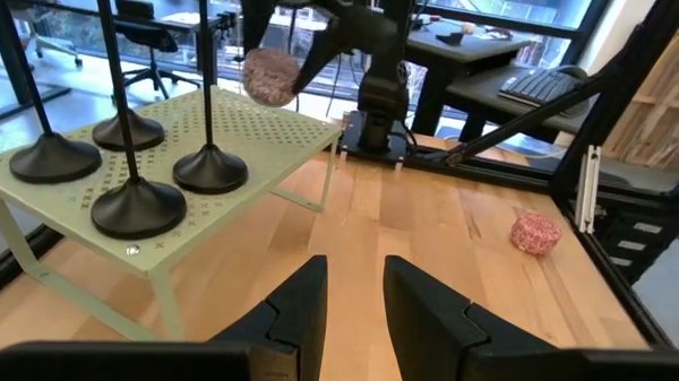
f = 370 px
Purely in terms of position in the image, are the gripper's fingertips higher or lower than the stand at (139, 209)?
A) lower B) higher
A
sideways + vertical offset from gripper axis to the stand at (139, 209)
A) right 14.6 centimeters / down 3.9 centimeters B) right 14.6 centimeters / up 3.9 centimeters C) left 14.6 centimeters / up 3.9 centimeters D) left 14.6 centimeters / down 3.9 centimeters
D
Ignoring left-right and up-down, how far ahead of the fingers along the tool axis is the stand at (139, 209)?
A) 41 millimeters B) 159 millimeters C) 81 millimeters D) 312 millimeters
B
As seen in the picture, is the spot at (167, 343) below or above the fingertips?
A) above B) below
B
